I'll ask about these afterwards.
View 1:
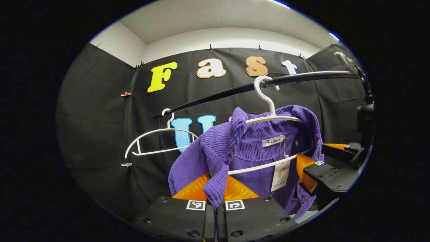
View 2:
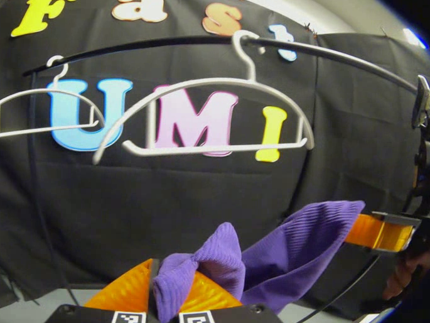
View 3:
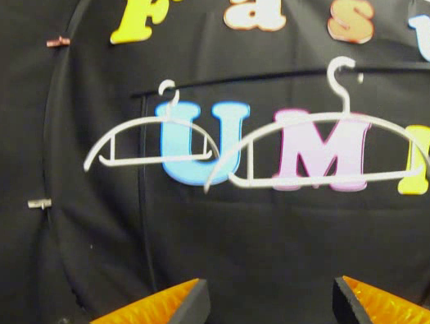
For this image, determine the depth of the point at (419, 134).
Its depth is about 30.2 inches.
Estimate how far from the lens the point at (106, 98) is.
Depth: 36.0 inches.
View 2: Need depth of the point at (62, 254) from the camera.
Looks like 25.1 inches.
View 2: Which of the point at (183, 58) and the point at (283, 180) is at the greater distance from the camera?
The point at (283, 180).
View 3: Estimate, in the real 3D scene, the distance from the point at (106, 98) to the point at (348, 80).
Somewhere around 35.5 inches.
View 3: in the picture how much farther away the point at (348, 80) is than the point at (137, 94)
The point at (348, 80) is 6.0 inches farther back.
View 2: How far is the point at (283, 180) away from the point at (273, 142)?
It comes to 9.6 inches.
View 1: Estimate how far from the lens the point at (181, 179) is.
It's 5.4 inches away.
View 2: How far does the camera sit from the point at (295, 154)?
The camera is 40.9 inches from the point at (295, 154).
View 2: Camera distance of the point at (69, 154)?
Roughly 22.4 inches from the viewpoint.
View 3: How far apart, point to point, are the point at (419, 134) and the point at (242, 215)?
That's roughly 29.8 inches.
